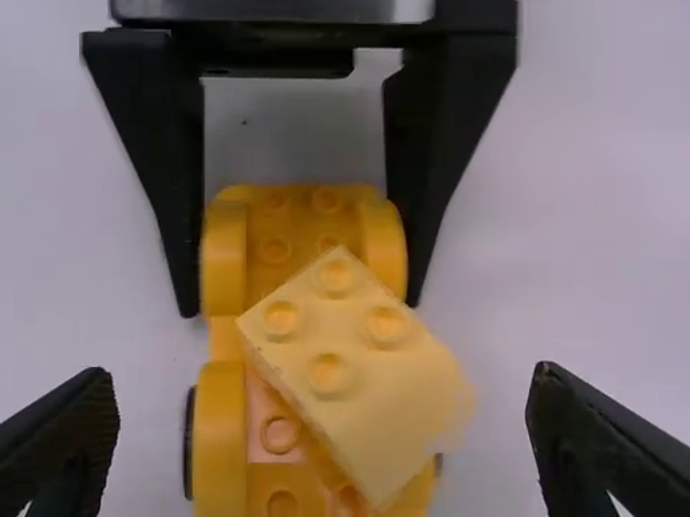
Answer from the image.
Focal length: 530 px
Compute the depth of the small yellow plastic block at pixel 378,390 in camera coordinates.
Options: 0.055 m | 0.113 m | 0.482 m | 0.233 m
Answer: 0.113 m
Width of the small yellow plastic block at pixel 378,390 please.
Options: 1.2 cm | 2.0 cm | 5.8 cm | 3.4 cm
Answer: 3.4 cm
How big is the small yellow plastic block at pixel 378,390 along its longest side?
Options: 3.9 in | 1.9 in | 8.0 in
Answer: 1.9 in
